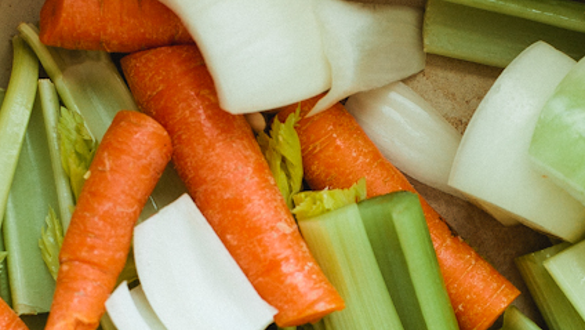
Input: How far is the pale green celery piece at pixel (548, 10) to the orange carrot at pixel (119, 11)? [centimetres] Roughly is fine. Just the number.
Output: 14
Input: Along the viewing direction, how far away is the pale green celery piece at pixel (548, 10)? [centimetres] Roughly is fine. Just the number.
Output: 33
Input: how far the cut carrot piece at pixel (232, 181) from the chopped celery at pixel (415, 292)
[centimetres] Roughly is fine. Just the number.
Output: 7
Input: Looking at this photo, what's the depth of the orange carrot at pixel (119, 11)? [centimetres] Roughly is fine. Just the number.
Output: 31
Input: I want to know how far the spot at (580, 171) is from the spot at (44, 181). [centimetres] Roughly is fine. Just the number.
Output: 17
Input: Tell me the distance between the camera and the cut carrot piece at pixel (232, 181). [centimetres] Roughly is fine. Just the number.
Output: 32
